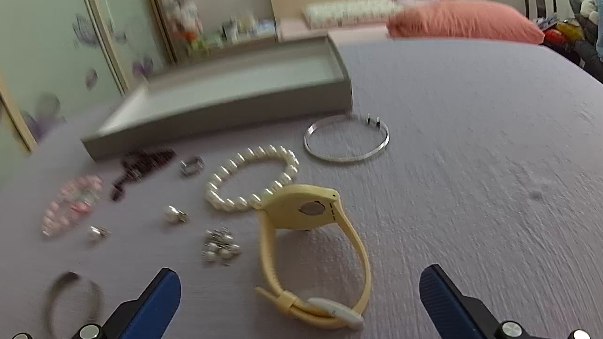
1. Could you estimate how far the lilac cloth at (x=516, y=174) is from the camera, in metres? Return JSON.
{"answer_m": 0.191}
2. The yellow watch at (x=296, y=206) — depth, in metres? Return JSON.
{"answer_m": 0.167}
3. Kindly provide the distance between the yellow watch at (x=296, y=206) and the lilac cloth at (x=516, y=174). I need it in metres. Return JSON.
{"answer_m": 0.183}
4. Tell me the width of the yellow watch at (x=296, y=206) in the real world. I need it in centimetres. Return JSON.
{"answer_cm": 5.8}
